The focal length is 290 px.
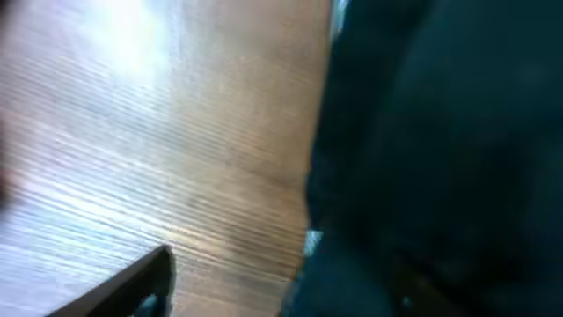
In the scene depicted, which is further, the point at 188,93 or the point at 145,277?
the point at 188,93

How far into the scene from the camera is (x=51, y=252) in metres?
0.14

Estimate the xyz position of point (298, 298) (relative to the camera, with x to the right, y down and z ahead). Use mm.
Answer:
(9, 72, 147)

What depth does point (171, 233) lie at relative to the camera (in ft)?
0.45

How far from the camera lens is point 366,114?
0.13m

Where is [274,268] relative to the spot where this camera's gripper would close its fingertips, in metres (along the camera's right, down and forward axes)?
(-0.003, 0.021, 0.049)

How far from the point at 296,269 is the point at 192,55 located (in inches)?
4.43

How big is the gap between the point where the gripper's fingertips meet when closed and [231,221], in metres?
0.05

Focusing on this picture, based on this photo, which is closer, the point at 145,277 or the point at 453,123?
the point at 145,277

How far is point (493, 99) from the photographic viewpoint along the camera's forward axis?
121 millimetres

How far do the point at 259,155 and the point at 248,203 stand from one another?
2.4cm

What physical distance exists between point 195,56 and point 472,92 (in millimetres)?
121

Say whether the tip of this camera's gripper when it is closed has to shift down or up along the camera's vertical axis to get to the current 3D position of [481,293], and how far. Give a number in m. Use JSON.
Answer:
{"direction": "down", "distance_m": 0.027}

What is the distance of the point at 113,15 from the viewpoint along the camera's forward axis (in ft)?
0.39

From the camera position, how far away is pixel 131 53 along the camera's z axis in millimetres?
121

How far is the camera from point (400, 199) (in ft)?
0.43

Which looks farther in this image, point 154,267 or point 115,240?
point 115,240

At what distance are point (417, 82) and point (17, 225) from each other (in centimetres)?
19.4

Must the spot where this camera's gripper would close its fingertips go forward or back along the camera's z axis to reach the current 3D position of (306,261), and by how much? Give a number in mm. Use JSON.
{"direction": "forward", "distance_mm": 49}

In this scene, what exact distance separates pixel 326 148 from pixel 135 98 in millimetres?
87

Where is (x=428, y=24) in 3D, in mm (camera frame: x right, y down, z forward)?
(62, -57, 119)

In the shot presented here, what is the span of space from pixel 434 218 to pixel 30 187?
0.19 metres

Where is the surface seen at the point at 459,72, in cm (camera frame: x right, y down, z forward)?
(7.6, -3.7, 12.2)

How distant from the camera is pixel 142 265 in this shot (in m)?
0.08

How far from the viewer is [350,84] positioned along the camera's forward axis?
12.5 centimetres
